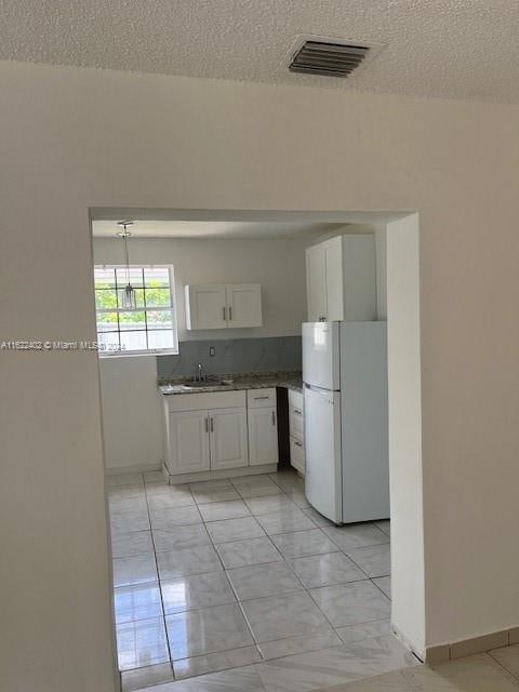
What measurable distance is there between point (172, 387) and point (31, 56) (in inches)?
143

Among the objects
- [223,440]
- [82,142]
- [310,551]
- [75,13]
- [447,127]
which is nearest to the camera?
[75,13]

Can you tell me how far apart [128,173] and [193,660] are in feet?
7.03

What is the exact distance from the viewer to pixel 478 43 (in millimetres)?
1712

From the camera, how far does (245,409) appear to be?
4969 mm

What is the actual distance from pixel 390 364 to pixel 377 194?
31.6 inches

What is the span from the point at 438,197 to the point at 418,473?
1197 mm

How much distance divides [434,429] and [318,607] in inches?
49.5

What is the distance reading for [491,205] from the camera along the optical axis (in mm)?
2281

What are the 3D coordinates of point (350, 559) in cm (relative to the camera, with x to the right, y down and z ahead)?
(59, 137, 334)

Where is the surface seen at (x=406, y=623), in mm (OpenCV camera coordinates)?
(695, 1316, 2465)

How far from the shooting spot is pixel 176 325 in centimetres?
541

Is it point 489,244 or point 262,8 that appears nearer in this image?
point 262,8

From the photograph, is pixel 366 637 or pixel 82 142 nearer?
pixel 82 142

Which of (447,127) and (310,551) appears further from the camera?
(310,551)

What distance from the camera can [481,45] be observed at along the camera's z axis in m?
1.73

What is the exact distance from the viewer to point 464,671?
2.27m

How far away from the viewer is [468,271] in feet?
7.45

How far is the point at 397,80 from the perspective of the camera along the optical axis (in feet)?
6.55

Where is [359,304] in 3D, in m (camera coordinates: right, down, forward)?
(0.79, -0.33, 4.08)

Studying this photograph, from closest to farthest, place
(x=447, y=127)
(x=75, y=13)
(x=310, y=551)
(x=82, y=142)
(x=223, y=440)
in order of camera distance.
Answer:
(x=75, y=13) < (x=82, y=142) < (x=447, y=127) < (x=310, y=551) < (x=223, y=440)

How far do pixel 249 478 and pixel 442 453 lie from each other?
3.01m

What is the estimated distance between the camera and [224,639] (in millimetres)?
2553
